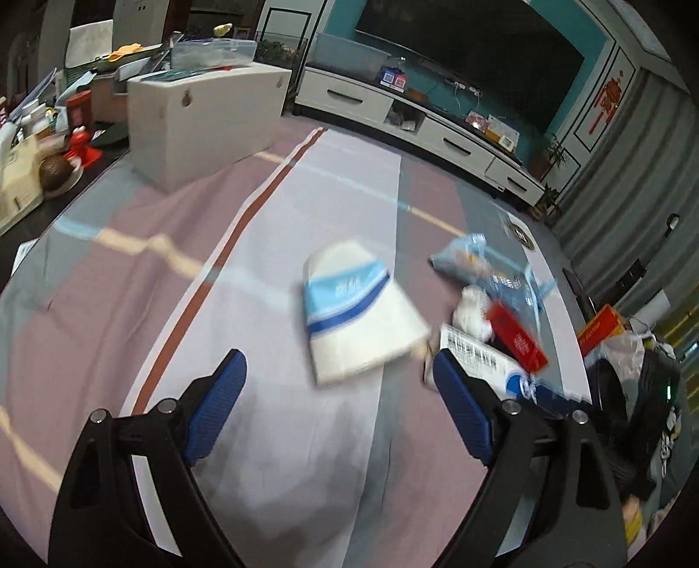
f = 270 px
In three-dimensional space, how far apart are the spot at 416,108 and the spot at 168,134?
174.6 cm.

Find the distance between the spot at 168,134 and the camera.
17.9 cm.

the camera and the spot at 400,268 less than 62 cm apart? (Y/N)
Y.

